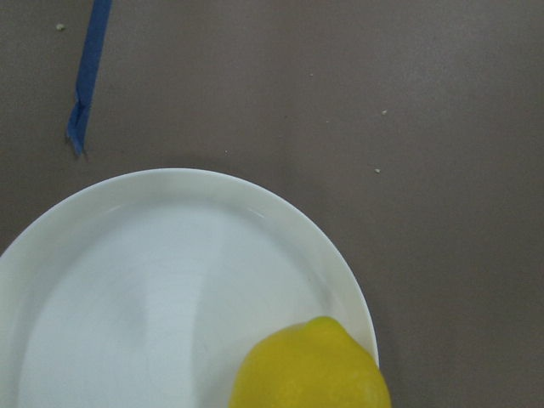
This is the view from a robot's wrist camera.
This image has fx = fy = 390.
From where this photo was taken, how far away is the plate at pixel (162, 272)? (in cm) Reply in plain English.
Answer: It's roughly 19.2 cm from the lens.
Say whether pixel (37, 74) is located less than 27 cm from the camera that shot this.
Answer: Yes.
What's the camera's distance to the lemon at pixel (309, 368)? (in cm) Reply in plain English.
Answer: I'd estimate 15.9 cm.
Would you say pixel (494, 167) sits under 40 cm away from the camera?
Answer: Yes.
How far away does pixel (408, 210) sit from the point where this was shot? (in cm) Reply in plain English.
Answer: Its depth is about 20.4 cm.
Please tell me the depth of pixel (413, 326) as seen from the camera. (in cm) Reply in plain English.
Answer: Looks like 19.6 cm.
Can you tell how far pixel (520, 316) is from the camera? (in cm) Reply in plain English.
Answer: About 20.0 cm from the camera.
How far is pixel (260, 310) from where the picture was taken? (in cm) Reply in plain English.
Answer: About 19.2 cm.
